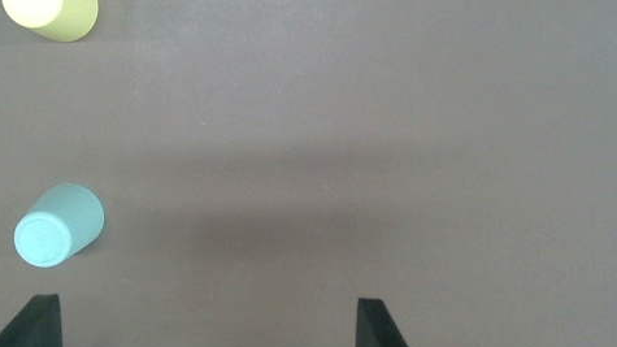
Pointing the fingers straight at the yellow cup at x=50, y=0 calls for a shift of 17 centimeters to the left and 14 centimeters up.
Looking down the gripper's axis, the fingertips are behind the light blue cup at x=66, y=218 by 33 centimeters.
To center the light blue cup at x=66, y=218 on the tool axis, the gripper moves 17 centimeters to the left and 7 centimeters down.
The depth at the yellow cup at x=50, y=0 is 45 centimeters.
